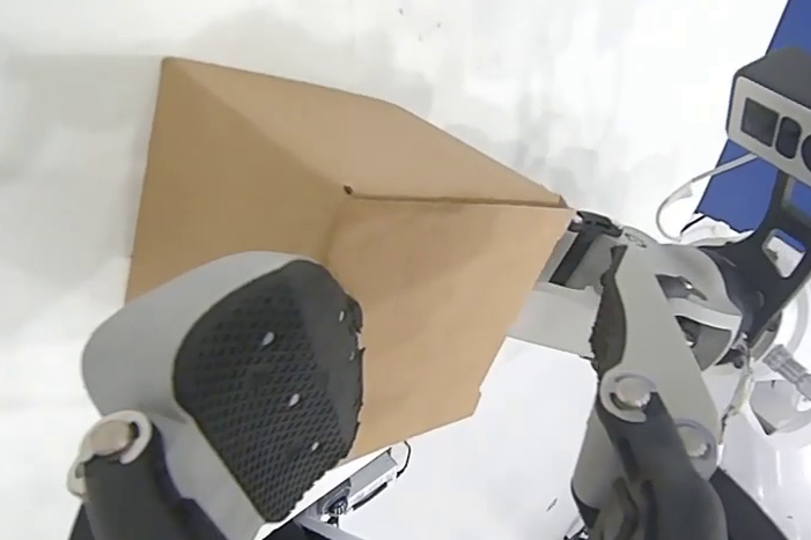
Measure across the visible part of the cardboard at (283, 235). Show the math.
Physical size ≈ 11.3 cm
Opposite edges: (147, 167), (501, 344)
Size in the image = √((501 − 147)² + (344 − 167)²) = 396 px
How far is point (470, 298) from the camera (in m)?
0.152
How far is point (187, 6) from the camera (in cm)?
13.7
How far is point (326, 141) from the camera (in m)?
0.129
